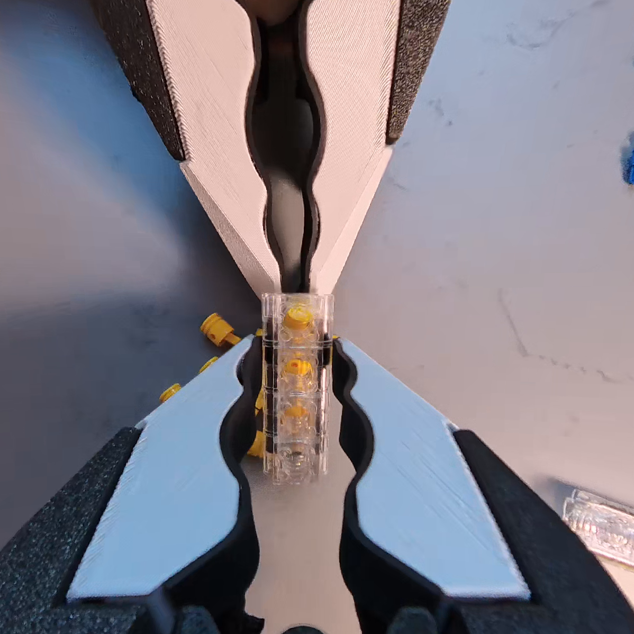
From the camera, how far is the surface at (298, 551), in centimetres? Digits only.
15.2
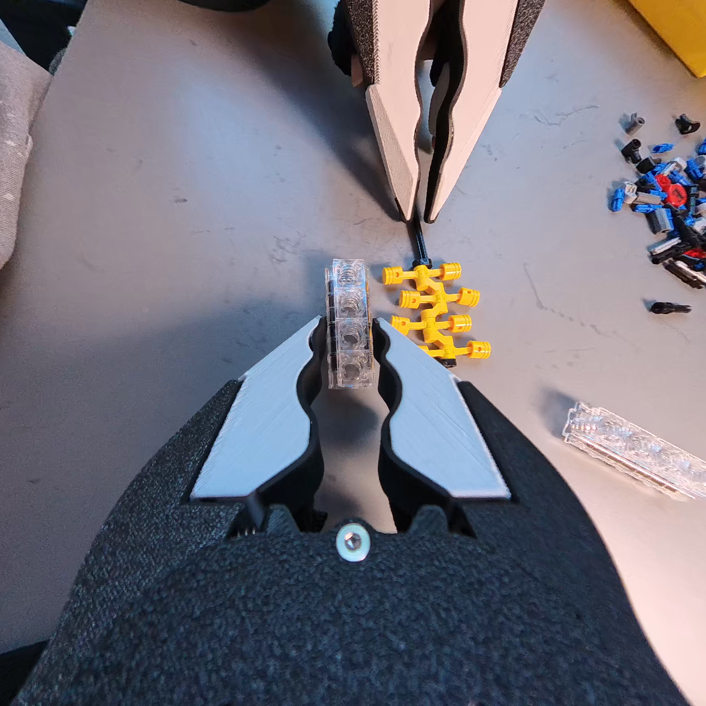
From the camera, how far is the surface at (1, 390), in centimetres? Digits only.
13.8
